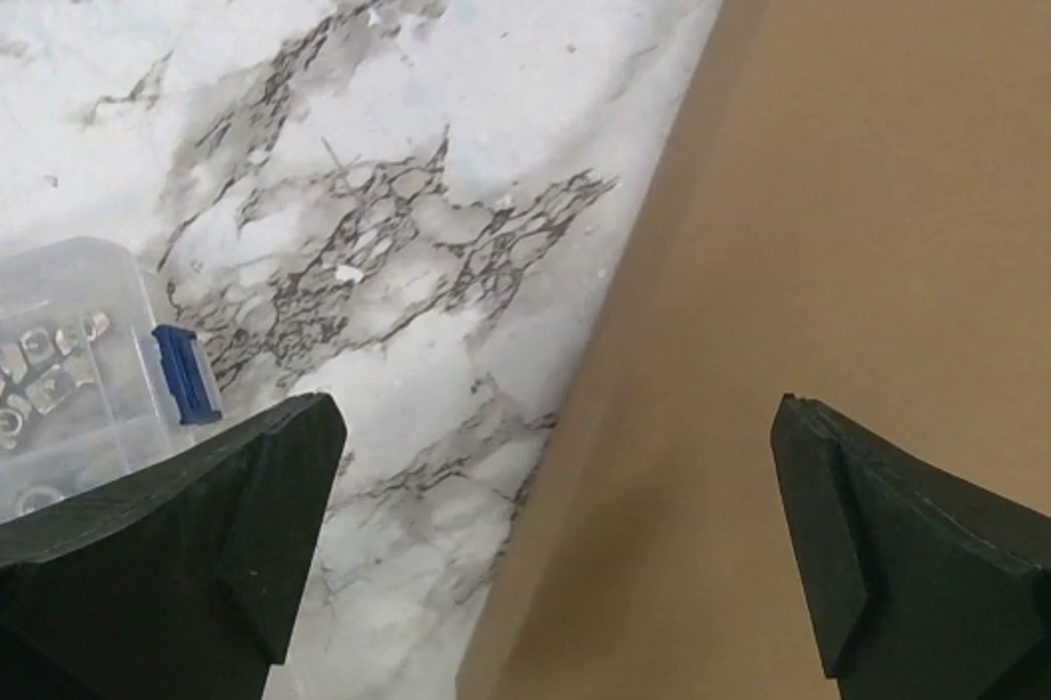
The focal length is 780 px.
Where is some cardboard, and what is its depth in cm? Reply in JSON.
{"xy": [930, 214], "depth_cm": 21.1}
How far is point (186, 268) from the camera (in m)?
0.242
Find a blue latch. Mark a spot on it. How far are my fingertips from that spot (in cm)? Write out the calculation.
Where the fingertips would meet: pixel (553, 418), depth ≈ 14.9 cm
Blue latch: pixel (186, 367), depth ≈ 20.5 cm
Forward = object depth - fingertip depth = 20.5 - 14.9 = 5.6 cm
Right of the fingertips ≈ -9.9 cm
Down from the fingertips ≈ -0.6 cm
Total distance = √(forward² + right² + down²) = √(5.6² + (-9.9)² + (-0.6)²) = 11.4 cm
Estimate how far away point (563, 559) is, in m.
0.191
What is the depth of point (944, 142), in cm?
21.4
